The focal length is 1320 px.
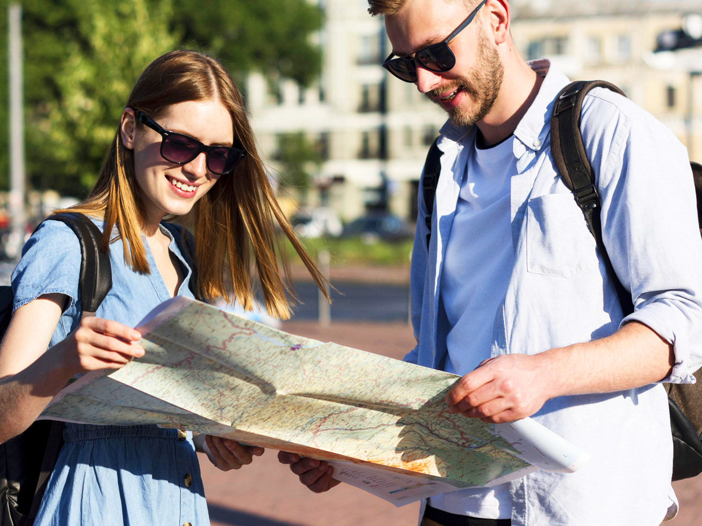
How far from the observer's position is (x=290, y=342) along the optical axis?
1838 millimetres

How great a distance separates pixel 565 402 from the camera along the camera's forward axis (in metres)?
2.11

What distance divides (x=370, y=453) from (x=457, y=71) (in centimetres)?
66

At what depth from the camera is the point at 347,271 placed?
111ft

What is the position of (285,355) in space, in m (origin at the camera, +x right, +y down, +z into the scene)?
(-0.09, 0.13, 1.85)

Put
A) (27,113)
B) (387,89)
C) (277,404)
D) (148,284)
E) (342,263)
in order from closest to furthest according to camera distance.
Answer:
(277,404) < (148,284) < (342,263) < (27,113) < (387,89)

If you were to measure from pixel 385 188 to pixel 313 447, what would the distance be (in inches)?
2662

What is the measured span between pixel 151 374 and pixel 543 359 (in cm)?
57

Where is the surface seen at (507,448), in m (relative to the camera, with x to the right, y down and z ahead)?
(0.23, 0.28, 1.99)

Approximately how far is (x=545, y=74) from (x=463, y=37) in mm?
206

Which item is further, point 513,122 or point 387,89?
point 387,89

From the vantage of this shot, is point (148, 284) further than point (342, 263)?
No

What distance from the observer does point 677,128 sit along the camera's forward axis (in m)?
72.4

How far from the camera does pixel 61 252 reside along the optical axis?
7.10 feet

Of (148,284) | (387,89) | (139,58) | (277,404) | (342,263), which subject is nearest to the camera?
(277,404)

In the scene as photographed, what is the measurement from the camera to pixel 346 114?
69.5 meters

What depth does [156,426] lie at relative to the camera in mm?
2260

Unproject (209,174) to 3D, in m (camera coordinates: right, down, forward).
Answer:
(-0.25, -0.16, 2.36)

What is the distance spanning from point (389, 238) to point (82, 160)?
60.0 ft

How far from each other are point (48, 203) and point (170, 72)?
1782 inches

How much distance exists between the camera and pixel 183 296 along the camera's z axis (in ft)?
5.95

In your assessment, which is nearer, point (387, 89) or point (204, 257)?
point (204, 257)

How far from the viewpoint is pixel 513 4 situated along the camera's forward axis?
7110cm
